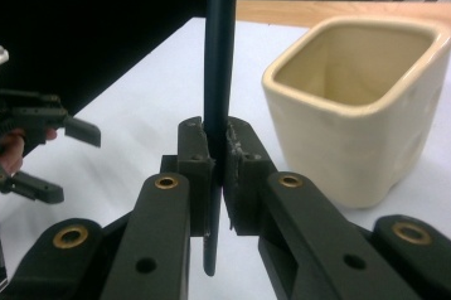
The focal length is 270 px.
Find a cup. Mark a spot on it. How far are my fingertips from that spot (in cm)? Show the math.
Where the fingertips would meet: pixel (214, 164), depth ≈ 11.2 cm
Cup: pixel (353, 82), depth ≈ 20.9 cm
Ahead = object depth − fingertip depth = 20.9 − 11.2 = 9.7 cm
Right of the fingertips ≈ 11.5 cm
Down from the fingertips ≈ -5.7 cm
Total distance = √(ahead² + right² + down²) = √(9.7² + 11.5² + (-5.7)²) = 16.1 cm
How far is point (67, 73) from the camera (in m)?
0.789
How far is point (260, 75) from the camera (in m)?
0.360
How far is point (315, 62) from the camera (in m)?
0.203
